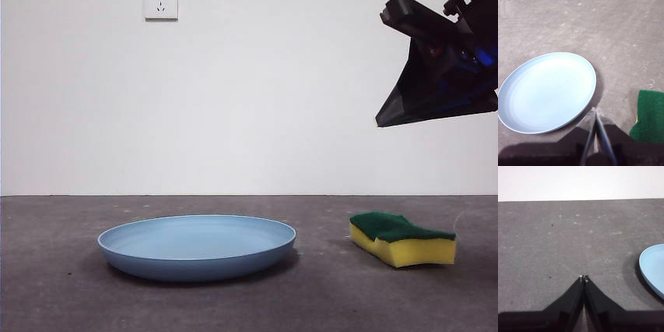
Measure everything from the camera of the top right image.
Edge to edge, the plate located at 547,90 spans 194 mm.
The range from the camera to the sponge located at 656,117 is 232 mm.
Measured in 3D, the distance from the sponge located at 656,117 to the plate located at 547,90 is 217 mm.
